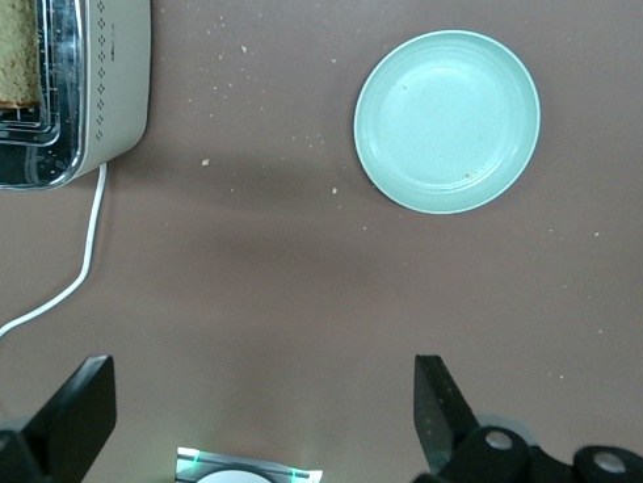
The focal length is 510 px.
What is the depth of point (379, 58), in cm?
55.0
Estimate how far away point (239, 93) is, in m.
0.563
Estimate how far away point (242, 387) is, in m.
0.652
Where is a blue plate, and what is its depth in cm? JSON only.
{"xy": [446, 112], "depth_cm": 55.6}
